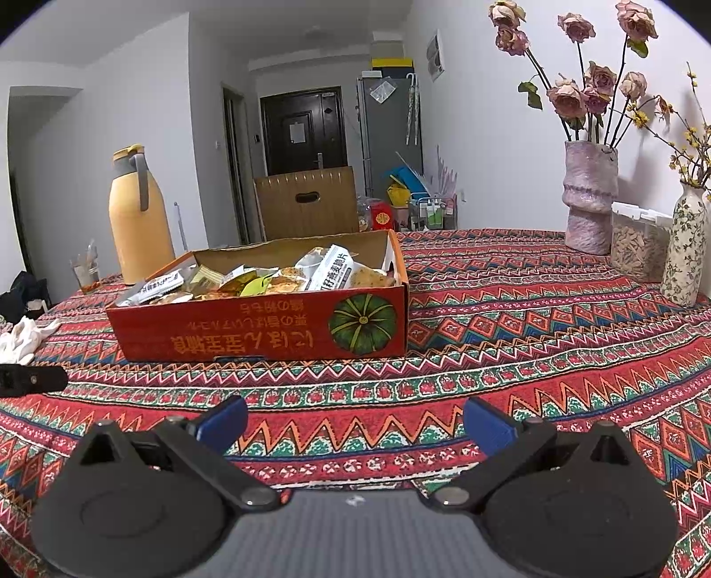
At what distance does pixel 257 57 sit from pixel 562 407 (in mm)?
5100

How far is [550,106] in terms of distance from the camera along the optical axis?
2.492 feet

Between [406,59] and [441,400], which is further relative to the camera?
[406,59]

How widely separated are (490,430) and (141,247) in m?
0.74

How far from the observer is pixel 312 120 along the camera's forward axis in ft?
13.67

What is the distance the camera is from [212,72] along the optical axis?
95.99 inches

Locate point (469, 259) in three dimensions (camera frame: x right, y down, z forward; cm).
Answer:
(19.7, -10.6, 54.8)

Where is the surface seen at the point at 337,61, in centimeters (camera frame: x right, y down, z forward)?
(-28.2, -370.1, 364.8)

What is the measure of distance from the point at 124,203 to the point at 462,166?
5.899 feet

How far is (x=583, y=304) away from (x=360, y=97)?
9.919ft

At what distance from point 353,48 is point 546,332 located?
15.882 feet

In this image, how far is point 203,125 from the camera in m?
2.46

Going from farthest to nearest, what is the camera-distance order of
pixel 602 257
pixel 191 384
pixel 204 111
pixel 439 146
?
pixel 204 111 > pixel 439 146 > pixel 602 257 > pixel 191 384

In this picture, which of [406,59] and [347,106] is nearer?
[406,59]

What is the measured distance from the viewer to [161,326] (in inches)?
11.55

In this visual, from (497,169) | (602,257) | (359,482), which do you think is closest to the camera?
(359,482)

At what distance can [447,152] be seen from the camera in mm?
2031

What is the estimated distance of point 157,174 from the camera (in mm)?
2373

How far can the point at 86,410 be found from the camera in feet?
0.80

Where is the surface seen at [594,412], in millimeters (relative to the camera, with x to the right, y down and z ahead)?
(183, 71, 199)

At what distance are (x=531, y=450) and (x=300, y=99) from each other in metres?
5.17

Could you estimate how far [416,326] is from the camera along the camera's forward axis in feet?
1.15

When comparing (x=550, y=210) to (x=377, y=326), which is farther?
(x=550, y=210)
